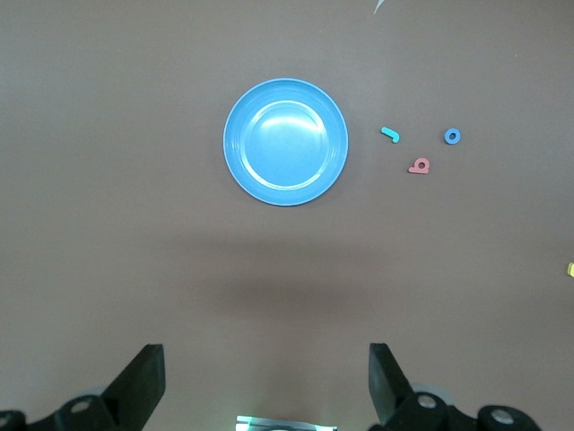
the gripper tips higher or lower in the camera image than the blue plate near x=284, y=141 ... lower
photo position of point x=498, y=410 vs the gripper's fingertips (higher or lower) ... lower
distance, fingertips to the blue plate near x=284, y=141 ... 44.4 centimetres
